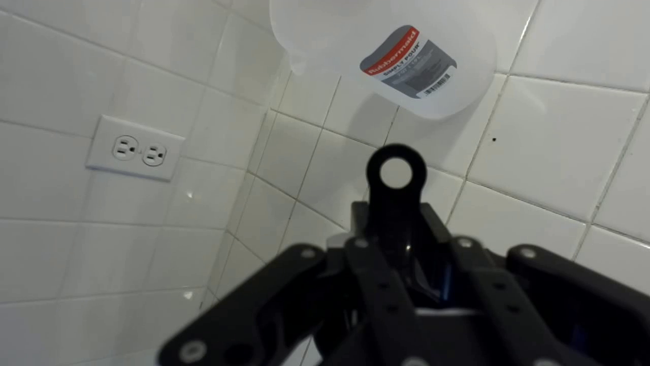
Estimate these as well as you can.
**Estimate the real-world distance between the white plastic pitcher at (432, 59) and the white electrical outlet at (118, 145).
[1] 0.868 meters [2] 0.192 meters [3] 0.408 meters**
[3] 0.408 meters

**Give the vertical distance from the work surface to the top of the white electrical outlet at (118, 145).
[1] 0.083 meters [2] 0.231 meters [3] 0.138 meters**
[2] 0.231 meters

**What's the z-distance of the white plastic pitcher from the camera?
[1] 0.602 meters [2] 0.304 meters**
[2] 0.304 meters

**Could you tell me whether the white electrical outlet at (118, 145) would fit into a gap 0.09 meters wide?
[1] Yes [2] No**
[1] Yes

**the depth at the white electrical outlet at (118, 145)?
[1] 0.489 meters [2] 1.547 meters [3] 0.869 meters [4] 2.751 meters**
[1] 0.489 meters

